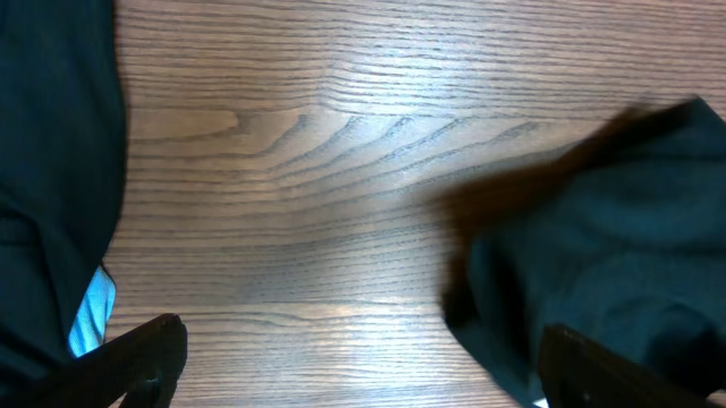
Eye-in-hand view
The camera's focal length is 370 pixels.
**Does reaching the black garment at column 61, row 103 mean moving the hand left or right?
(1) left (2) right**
(1)

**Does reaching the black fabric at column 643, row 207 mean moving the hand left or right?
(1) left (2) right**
(2)

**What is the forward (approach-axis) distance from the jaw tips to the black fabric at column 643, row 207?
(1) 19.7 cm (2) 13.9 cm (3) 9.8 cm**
(2)

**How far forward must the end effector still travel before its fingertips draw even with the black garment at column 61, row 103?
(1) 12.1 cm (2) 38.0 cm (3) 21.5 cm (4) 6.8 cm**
(1)

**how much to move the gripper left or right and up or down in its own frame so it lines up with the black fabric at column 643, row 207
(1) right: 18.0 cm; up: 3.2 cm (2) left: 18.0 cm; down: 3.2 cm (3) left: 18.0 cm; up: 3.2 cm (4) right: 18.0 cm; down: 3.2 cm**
(4)

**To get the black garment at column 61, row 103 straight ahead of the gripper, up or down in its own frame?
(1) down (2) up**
(2)

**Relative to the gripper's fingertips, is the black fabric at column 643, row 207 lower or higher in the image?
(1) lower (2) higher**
(2)

